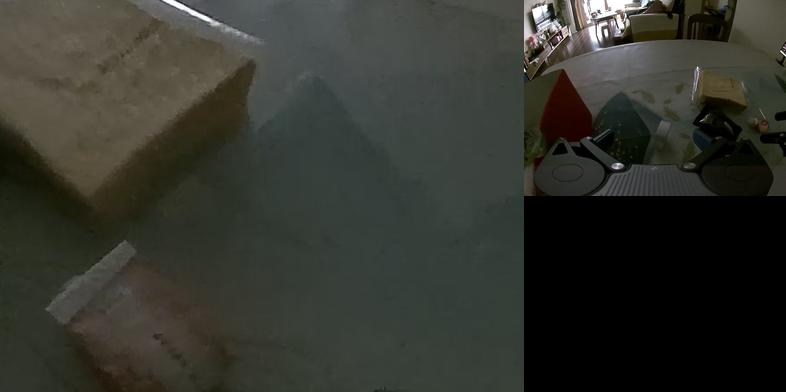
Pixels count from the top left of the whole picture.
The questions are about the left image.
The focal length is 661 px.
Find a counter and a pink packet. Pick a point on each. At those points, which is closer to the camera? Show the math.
Counter: pixel (468, 67), depth: about 24.5 cm
Pink packet: pixel (146, 345), depth: about 16.2 cm
Compare the depths: 16.2 < 24.5
Answer: pink packet
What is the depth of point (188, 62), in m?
0.21
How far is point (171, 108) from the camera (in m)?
0.20
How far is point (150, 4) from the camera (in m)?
0.23
